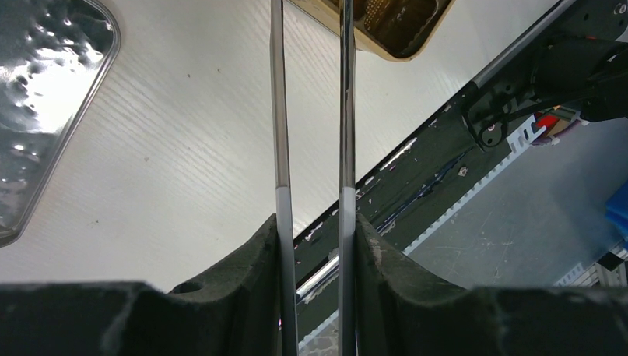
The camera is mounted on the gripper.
Between the surface at (516, 77) and the surface at (386, 43), the more distant from the lens is the surface at (516, 77).
The range from the camera to the surface at (546, 16) is thirty-one centimetres.
The depth of the surface at (597, 157) is forty-five centimetres.
Seen from the camera, the surface at (273, 167) lies at a depth of twenty-nine centimetres.
From the lens, the surface at (615, 123) is about forty-three centimetres away.
The surface at (607, 25) sits thirty-four centimetres from the camera.
